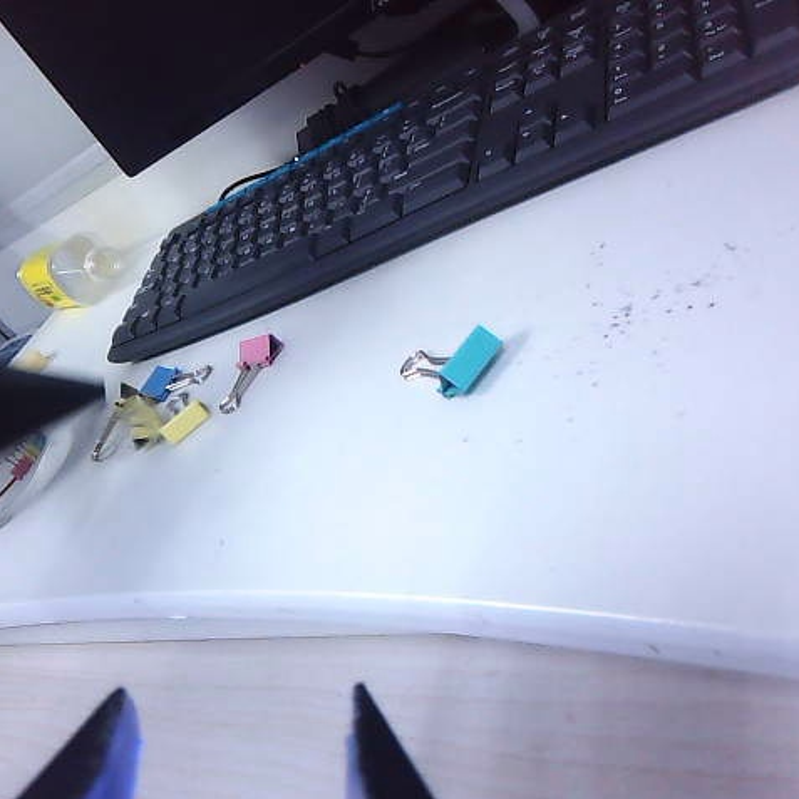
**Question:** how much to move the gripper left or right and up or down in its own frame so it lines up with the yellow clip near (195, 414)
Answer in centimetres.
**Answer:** Left: 6.3 centimetres, then down: 13.8 centimetres

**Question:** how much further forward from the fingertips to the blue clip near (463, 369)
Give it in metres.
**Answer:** 0.183 metres

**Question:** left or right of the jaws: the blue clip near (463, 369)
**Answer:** Right

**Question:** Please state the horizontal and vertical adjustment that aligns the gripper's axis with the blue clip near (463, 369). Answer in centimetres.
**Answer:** Right: 5.8 centimetres, then down: 5.5 centimetres

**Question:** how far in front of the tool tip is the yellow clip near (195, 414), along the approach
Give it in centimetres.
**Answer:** 27.9 centimetres

